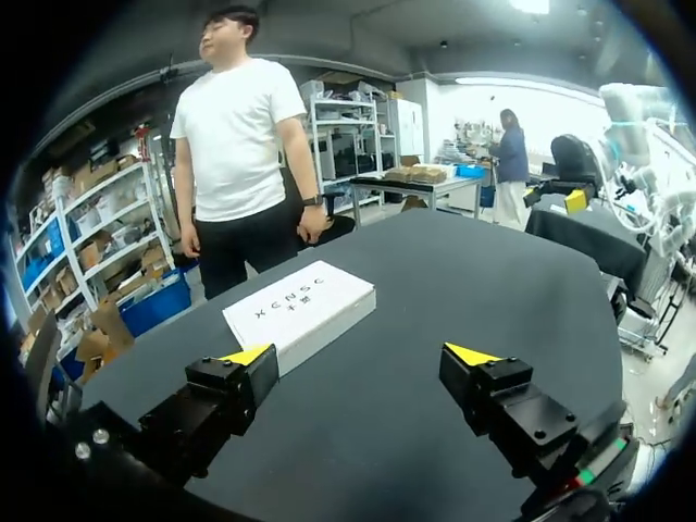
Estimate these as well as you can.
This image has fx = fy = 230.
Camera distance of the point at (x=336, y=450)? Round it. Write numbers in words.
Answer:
seventeen centimetres
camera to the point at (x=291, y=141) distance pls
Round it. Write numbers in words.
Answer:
fifty-nine centimetres
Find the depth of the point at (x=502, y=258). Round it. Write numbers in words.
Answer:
forty-six centimetres
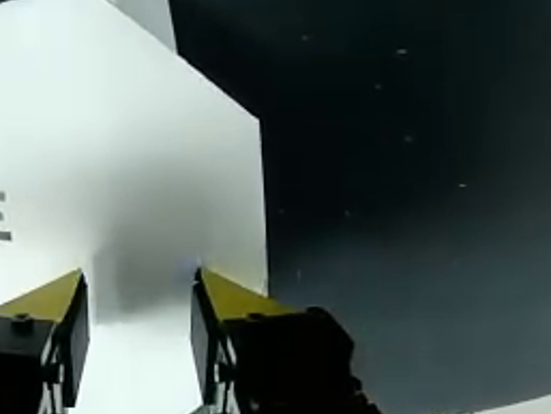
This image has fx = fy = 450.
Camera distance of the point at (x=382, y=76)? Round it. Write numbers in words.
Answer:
thirteen centimetres
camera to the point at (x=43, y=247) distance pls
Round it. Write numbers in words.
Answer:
twelve centimetres
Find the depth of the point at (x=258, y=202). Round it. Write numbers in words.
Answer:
twelve centimetres
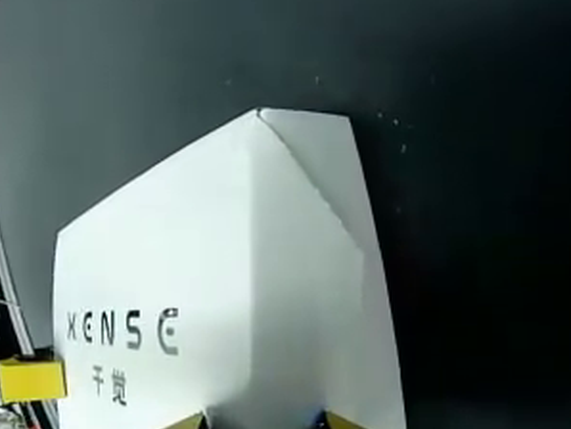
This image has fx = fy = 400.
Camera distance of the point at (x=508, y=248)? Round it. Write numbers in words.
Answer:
ten centimetres
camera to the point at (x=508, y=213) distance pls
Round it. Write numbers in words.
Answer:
ten centimetres
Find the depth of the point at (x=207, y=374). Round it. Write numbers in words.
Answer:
ten centimetres
